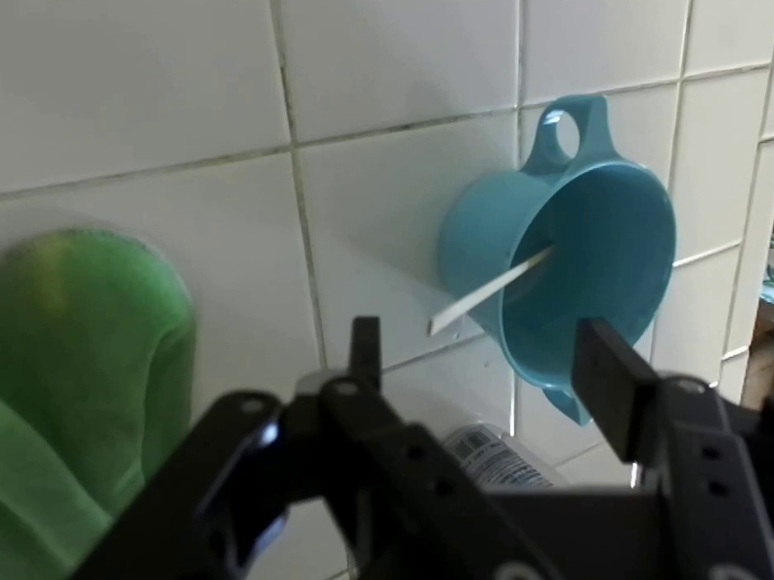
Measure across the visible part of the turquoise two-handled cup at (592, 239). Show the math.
Actual size ≈ 9.1 cm
Endpoints: (493, 338), (656, 176)
Apparent size = √((656 − 493)² + (338 − 176)²) = 230 px
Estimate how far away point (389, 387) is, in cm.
29.4
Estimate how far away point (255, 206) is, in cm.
23.3
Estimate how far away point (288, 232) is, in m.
0.243
